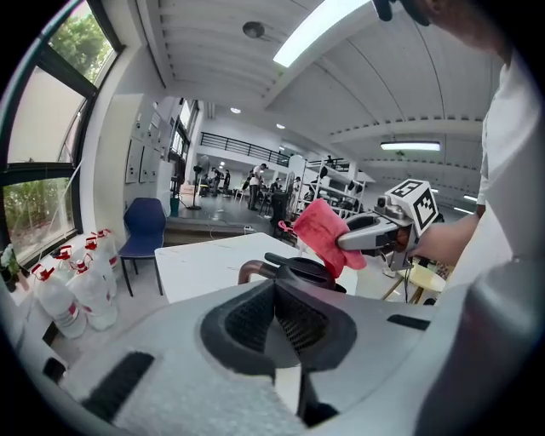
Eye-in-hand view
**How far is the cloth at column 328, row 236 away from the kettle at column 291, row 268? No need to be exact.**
A string stretched from the cloth at column 328, row 236 to the kettle at column 291, row 268 would measure 3 inches.

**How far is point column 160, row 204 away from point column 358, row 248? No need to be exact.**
A string stretched from point column 160, row 204 to point column 358, row 248 would measure 62 inches.

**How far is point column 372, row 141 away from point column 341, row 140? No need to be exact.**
A string stretched from point column 372, row 141 to point column 341, row 140 would measure 31 inches.

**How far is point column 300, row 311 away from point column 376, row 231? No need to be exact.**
A string stretched from point column 300, row 311 to point column 376, row 231 would measure 7 inches.

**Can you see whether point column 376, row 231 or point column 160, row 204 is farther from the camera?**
Comparing point column 376, row 231 with point column 160, row 204, the object at greater depth is point column 160, row 204.

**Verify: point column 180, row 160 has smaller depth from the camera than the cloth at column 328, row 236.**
No.

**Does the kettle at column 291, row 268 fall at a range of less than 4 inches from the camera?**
No.

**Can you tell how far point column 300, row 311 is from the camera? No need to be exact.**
From the viewpoint of this photo, point column 300, row 311 is 3 inches away.

